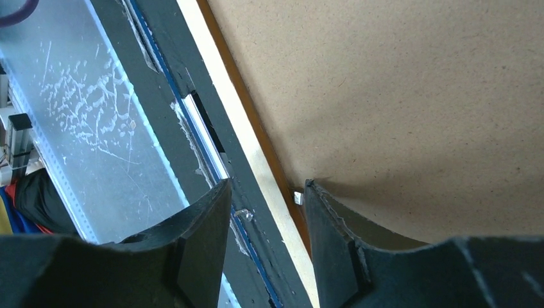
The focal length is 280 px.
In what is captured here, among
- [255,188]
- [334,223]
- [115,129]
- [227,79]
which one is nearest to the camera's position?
[334,223]

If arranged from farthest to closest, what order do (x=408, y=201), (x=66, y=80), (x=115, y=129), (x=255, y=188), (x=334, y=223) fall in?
(x=66, y=80), (x=115, y=129), (x=255, y=188), (x=408, y=201), (x=334, y=223)

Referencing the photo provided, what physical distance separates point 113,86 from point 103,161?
0.408 feet

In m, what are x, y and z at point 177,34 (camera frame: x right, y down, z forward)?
(-0.066, -0.085, 0.195)

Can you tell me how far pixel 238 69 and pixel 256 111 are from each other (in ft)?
0.084

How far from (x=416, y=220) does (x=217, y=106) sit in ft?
0.454

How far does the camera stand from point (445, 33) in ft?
0.316

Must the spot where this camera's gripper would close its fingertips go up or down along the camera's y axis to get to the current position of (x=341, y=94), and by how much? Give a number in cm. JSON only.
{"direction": "up", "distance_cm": 4.4}

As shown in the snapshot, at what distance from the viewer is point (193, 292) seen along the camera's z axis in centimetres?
7.5

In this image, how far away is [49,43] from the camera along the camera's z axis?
330 millimetres

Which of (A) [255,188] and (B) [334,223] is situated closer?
(B) [334,223]

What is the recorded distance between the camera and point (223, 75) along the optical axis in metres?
0.154

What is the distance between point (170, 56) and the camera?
20.7cm

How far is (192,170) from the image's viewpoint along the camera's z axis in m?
0.231

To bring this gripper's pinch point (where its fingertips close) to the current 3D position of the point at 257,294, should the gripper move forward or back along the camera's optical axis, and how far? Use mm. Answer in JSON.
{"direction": "forward", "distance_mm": 84}

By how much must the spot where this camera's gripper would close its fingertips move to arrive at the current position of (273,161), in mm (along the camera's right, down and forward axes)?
(3, -13, 8)

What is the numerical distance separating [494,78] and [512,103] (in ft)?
0.033

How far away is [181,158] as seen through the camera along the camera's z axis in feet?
0.775

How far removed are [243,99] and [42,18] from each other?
325mm

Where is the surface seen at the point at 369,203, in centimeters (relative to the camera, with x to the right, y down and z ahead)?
(4.8, 2.4, 13.5)

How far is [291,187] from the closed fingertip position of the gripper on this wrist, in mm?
18

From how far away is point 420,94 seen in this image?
4.21 inches

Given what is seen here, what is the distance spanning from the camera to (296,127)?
14.6 cm

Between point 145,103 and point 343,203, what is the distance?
191 mm

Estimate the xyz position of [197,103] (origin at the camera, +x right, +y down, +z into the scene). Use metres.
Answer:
(-0.054, -0.038, 0.205)

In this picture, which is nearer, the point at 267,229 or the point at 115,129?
the point at 267,229
